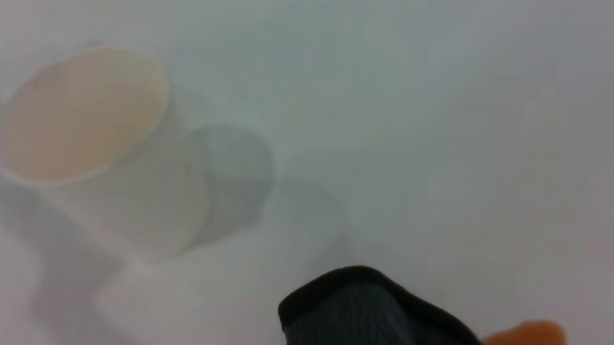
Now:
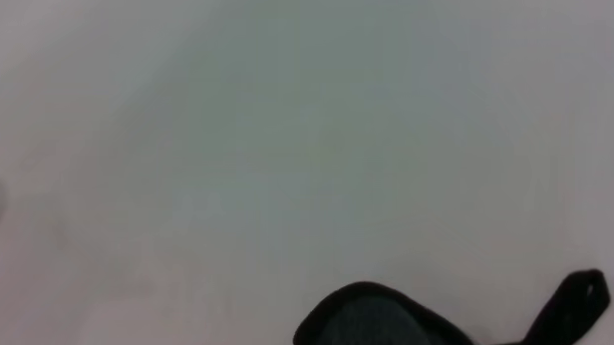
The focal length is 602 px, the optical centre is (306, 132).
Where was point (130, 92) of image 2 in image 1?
[427, 65]
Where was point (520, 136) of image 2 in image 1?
out of view
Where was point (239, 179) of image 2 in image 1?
[599, 262]
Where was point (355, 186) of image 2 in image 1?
out of view
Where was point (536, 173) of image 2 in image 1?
out of view
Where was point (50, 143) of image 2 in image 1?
[318, 103]
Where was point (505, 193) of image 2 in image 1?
out of view
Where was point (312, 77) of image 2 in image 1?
out of view
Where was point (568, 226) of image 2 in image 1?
out of view
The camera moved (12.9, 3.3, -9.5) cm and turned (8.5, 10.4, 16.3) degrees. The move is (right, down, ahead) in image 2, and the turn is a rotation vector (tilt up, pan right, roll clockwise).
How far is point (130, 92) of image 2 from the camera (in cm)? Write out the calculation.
Match in image 1: (427, 65)
Lens distortion: small
With the camera's turn undone = (427, 65) rotated by (-8.5, -10.4, -16.3) degrees = (306, 139)
Parallax in x = 306 - 130 = 176 px
Pixels from centre = 306 - 306 = 0 px
Depth = (focal length * move right - pixels from centre * move ahead) / parallax = (602 * 12.9 - 0 * (-9.5)) / 176 = (7765.8 - 0) / 176 = 7765.8 / 176 = 44.1 cm
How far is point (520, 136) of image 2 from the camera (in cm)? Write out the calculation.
Match in image 1: out of view, so can't triangulate
Depth: about 32.0 cm
